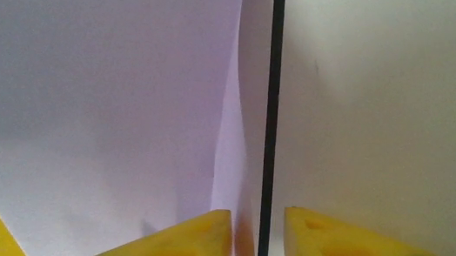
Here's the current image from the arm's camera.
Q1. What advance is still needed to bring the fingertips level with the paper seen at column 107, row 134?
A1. 2.3in

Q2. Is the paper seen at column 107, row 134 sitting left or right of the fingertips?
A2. left

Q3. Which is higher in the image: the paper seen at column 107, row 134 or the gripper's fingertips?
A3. the paper seen at column 107, row 134

